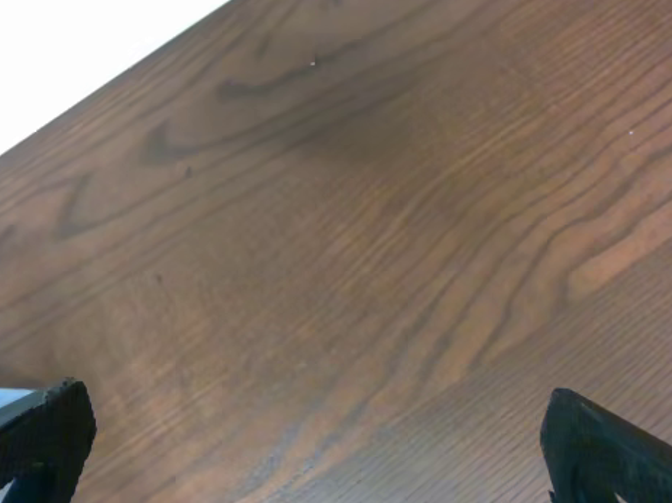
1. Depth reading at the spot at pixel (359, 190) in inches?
13.7 inches
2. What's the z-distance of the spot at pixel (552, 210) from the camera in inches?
13.0 inches
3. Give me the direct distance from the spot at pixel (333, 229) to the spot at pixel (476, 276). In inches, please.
4.1 inches
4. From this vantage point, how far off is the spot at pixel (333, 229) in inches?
13.5 inches
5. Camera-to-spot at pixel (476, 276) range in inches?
12.8 inches
